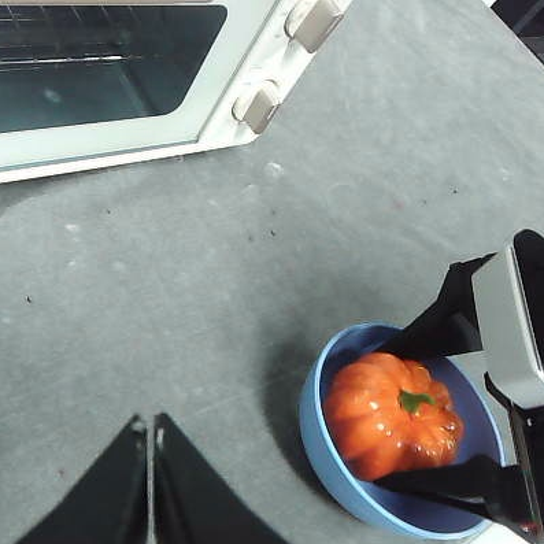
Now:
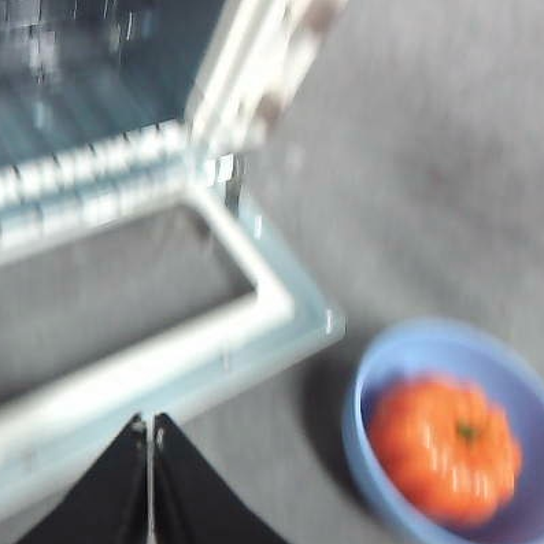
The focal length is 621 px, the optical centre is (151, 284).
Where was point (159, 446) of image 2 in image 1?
on the gripper
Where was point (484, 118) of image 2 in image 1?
[442, 160]
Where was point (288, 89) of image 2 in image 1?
[276, 100]
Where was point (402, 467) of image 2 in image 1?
[350, 434]
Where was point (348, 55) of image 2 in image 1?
[327, 89]
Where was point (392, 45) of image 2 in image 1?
[367, 86]
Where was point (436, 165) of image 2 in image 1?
[398, 193]
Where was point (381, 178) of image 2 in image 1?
[349, 198]
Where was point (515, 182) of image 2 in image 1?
[466, 218]
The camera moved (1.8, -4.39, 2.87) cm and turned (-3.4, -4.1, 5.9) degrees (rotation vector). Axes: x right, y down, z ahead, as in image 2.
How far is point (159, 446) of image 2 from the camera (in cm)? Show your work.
Same point in image 1: it moves with the camera, so can't triangulate
Estimated depth ≈ 10.3 cm
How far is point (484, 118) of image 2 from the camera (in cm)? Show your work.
Same point in image 1: (442, 160)
Lens distortion: small
Without the rotation = (442, 160) rotated by (3.4, 4.1, -5.9) degrees = (486, 82)
Shift in y = 82 − 118 = -36 px
Pixels from centre = 82 − 284 = -202 px
Depth = (focal length × move down − pixels from centre × move ahead) ÷ shift = (621 × (-4.39) − (-202) × 2.87) ÷ (-36) = (-2726.19 − (-579.74)) ÷ (-36) = -2146.45 ÷ (-36) = 59.6 cm
